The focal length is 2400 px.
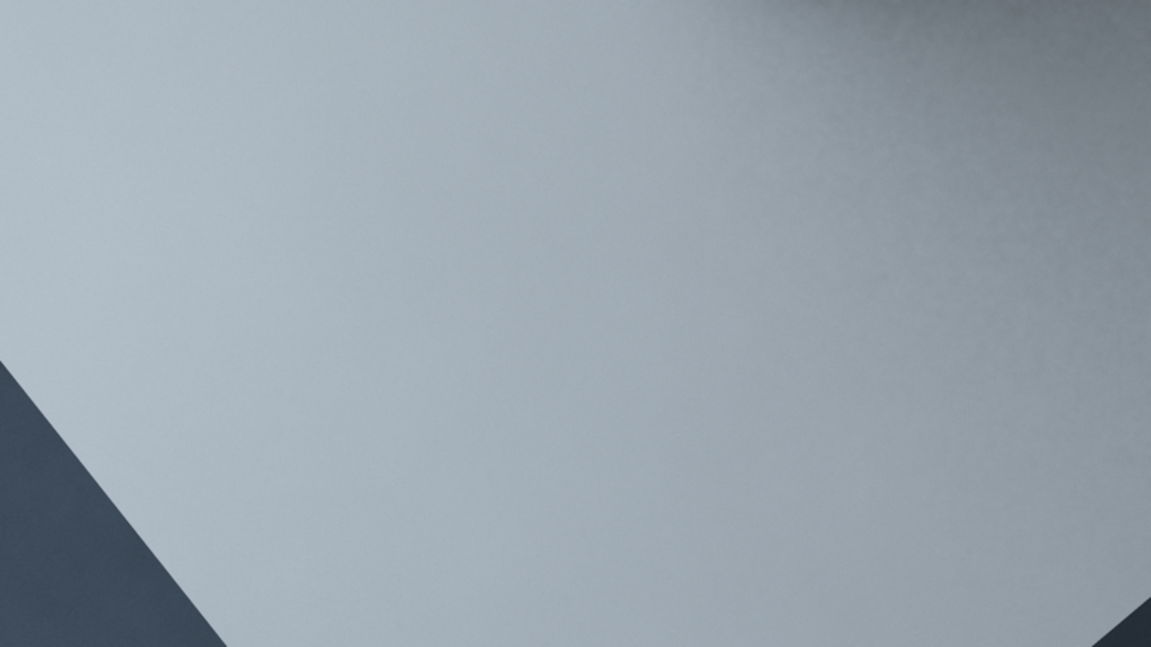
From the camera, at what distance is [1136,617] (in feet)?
2.227

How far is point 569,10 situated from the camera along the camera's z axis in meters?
0.414

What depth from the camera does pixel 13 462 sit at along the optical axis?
68.5cm

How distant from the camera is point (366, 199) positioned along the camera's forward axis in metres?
0.410

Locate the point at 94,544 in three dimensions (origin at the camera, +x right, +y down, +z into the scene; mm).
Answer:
(-137, 63, 682)

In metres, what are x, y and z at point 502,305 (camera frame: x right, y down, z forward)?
(-0.012, -0.003, 0.408)

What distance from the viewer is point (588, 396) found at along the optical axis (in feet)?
1.332

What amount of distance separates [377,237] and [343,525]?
1.94 inches

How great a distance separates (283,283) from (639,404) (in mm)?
64

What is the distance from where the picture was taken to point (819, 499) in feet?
1.325

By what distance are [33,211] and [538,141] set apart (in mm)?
87

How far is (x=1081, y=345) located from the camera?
0.407 meters

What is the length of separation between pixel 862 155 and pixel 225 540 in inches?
4.99

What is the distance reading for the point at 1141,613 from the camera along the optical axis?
26.74 inches

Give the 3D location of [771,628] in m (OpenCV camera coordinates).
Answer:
(0.033, 0.051, 0.401)

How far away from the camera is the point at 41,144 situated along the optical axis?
41.2 cm

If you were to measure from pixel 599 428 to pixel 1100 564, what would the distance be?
87mm

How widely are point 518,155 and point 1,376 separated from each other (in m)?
0.320
